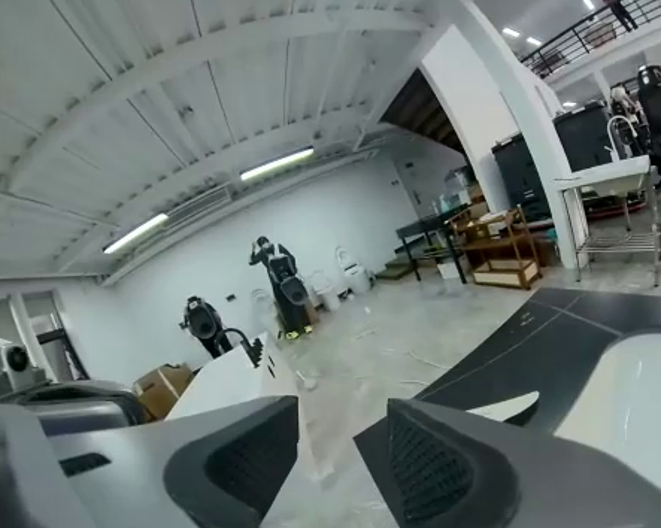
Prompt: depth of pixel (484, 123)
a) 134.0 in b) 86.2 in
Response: b)

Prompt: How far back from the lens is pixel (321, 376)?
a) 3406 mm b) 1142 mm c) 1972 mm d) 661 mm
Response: c)

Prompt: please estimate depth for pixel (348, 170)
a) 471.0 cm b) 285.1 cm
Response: a)

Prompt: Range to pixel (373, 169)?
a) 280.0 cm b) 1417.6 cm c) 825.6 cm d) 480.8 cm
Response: d)

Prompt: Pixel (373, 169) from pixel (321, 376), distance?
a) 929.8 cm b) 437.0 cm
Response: b)

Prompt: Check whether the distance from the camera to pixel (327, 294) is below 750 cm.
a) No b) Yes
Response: b)

